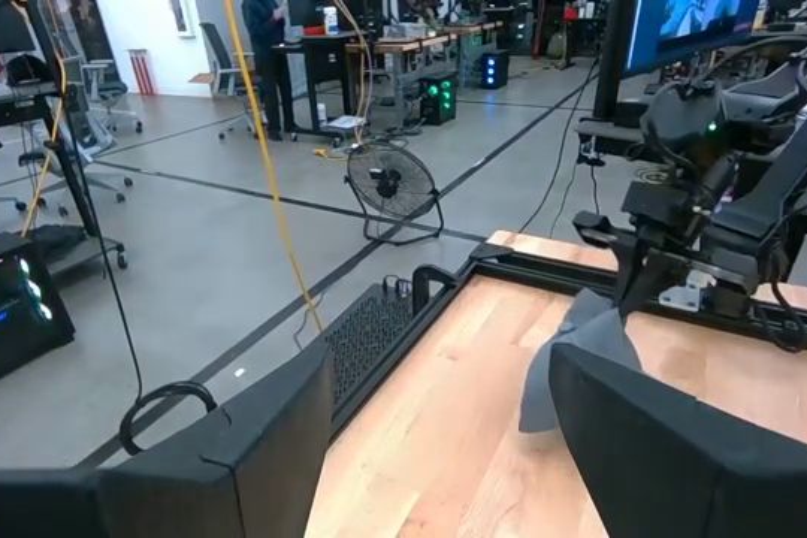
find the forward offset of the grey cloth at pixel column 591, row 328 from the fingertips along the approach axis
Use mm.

359 mm

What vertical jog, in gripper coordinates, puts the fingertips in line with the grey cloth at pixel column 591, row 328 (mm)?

Down 170 mm

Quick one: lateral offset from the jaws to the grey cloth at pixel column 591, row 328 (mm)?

Right 197 mm

